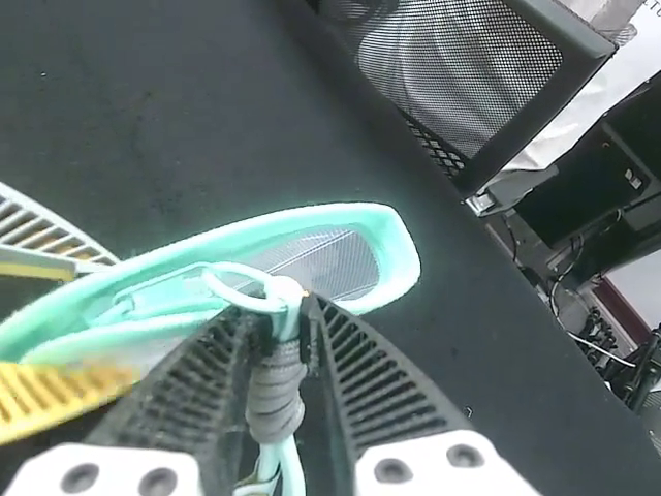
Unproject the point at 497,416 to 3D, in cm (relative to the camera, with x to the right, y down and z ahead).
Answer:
(14.2, 14.3, 38.7)

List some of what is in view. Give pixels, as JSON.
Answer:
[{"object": "pouch", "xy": [311, 254]}]

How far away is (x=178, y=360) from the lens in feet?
0.34

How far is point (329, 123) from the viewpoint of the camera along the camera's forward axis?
0.48 m

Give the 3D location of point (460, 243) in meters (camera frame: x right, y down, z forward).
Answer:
(0.135, 0.001, 0.467)

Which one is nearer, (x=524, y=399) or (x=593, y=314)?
(x=524, y=399)

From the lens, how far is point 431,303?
419 mm

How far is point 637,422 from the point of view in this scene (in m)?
0.44

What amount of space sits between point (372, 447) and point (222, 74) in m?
0.44

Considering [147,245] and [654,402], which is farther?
[654,402]

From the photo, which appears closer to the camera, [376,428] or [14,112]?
[376,428]

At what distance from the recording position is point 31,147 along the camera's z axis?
351 mm

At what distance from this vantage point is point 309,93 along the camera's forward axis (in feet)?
1.62

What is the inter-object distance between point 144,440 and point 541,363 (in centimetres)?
42.5

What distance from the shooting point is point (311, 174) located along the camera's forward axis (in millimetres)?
440

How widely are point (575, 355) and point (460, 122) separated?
0.36 metres

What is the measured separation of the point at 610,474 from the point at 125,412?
45.2cm

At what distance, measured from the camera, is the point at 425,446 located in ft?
0.26
